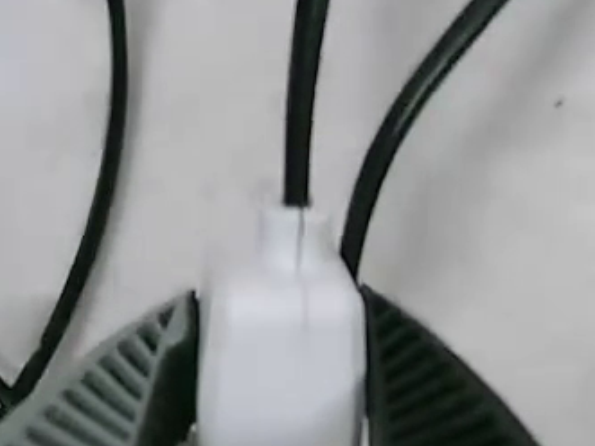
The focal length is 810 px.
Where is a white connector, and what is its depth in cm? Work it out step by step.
Position in the image: (283, 317)
Opposite edges: (197, 407), (359, 412)
Size in the image = sqrt((359 - 197)^2 + (412 - 407)^2) = 162 px
True size: about 2.2 cm
Depth = focal length * true size / size in the image = 810 * 2.2 / 162 = 11.0 cm
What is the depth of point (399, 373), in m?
0.109
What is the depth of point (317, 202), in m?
0.148
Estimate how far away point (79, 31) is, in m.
0.142
